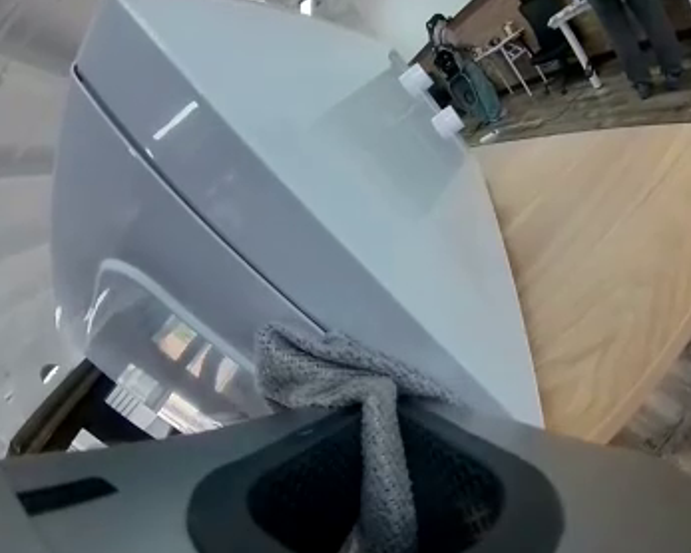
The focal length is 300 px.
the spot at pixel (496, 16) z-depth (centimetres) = 254
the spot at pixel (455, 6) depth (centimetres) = 287
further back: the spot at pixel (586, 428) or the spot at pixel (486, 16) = spot at pixel (486, 16)
